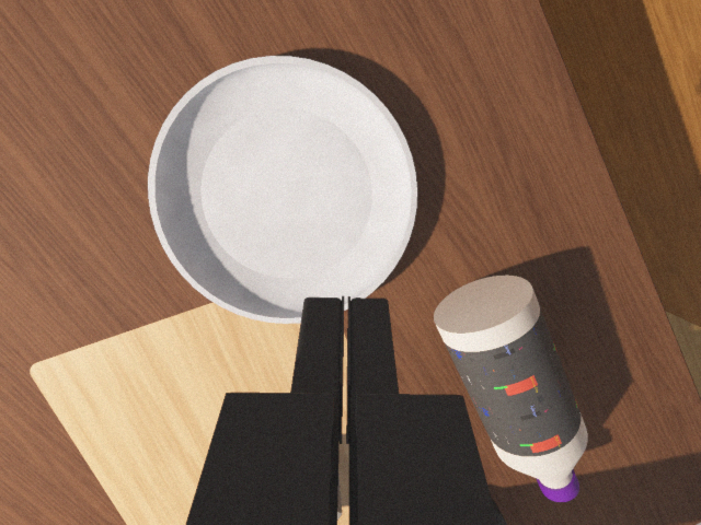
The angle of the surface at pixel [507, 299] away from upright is 0°.
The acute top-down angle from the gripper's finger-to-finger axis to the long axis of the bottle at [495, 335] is 63°.
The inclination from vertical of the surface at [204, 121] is 64°.
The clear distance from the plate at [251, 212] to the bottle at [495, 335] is 46 mm.
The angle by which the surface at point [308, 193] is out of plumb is 90°.
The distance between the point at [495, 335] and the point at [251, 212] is 181 mm.
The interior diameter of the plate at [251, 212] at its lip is 165 mm.
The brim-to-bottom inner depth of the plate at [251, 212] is 19 mm.
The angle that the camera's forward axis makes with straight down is 17°.
